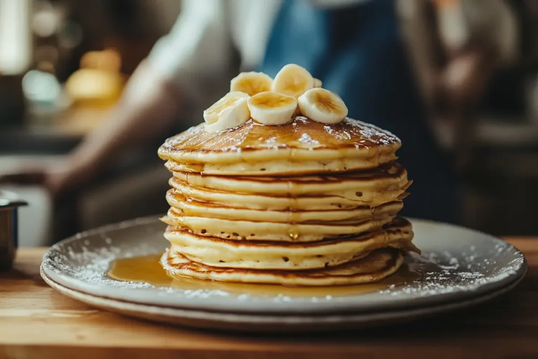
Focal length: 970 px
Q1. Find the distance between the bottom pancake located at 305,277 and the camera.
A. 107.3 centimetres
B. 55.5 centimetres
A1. B

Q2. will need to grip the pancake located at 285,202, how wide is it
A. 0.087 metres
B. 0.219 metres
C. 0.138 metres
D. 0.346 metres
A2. C

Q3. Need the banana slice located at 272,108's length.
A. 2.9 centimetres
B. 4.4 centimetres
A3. A

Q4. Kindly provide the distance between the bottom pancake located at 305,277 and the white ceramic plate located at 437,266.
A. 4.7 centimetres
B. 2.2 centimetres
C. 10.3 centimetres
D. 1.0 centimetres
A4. C

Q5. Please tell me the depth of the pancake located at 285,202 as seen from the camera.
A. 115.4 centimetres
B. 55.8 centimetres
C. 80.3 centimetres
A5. B

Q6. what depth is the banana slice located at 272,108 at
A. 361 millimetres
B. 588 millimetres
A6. B

